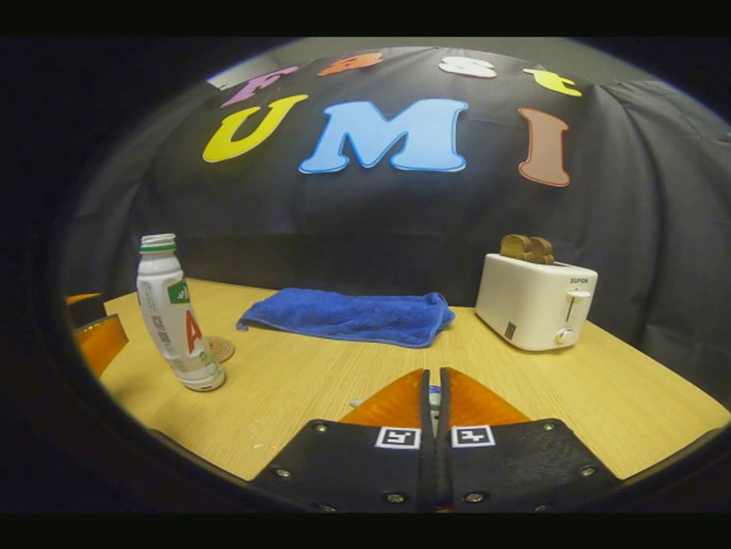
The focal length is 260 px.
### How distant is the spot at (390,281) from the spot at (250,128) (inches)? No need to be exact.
Approximately 25 inches.

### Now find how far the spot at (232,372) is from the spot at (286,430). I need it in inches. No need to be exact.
Approximately 5 inches.

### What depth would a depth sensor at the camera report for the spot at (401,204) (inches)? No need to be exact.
Approximately 19 inches.

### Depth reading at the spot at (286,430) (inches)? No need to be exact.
Approximately 6 inches.

